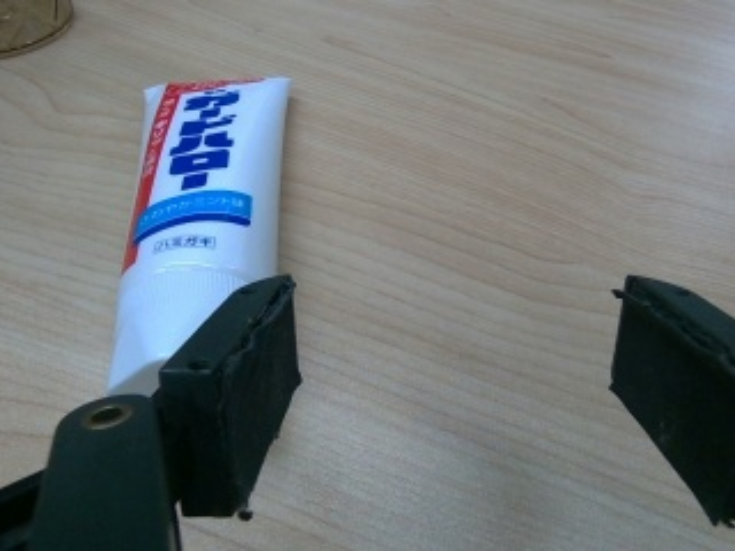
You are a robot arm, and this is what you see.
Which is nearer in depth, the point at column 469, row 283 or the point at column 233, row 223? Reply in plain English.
The point at column 233, row 223 sits closer.

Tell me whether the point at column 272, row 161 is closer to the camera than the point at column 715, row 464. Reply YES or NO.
NO

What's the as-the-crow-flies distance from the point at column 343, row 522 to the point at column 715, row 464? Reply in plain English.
roughly 3.5 inches

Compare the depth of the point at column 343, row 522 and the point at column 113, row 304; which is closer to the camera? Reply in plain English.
The point at column 343, row 522, by the look of it.

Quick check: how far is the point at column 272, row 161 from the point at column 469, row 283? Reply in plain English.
That's roughly 3.1 inches.

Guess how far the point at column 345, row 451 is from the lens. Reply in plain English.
Somewhere near 5.4 inches.

